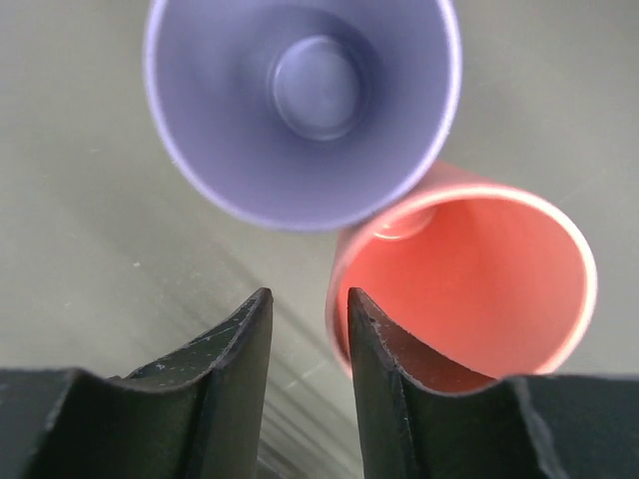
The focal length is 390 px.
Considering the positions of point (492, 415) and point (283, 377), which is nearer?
point (492, 415)

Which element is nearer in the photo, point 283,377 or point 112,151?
point 112,151

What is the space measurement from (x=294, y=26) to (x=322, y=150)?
0.068 m

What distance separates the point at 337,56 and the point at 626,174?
188 mm

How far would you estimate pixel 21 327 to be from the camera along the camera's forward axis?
0.296 metres

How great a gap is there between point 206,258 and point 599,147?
25.7cm

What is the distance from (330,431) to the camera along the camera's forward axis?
317 mm

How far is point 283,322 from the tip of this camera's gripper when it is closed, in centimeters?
14.1

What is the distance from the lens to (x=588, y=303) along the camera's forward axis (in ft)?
0.418

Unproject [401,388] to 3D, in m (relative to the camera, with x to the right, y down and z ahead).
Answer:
(0.014, 0.024, 0.065)

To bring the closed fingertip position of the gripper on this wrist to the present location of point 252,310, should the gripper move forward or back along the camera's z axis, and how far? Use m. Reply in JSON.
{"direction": "back", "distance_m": 0.034}

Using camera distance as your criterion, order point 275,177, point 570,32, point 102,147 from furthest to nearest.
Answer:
point 102,147 > point 570,32 > point 275,177

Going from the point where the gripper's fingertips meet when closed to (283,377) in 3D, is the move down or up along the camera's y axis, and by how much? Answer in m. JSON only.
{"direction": "down", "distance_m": 0.084}

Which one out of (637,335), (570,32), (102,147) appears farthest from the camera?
(637,335)

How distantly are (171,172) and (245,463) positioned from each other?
201 mm

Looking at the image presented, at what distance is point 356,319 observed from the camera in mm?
116

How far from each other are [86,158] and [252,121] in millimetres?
134

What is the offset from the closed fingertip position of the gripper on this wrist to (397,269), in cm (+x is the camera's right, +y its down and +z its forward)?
(4.8, -0.5, 7.4)

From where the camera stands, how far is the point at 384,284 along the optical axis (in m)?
0.209

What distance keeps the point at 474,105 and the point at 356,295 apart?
0.156 m

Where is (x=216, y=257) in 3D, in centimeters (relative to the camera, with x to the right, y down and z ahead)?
(-7.1, 1.0, 26.8)

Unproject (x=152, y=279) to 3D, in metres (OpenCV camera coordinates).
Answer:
(-0.118, 0.026, 0.276)

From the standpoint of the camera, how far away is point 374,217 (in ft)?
0.394

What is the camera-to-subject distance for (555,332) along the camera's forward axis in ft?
0.449

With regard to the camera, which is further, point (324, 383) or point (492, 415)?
point (324, 383)

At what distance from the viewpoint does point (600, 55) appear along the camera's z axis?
8.42 inches

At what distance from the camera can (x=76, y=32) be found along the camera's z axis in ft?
0.730
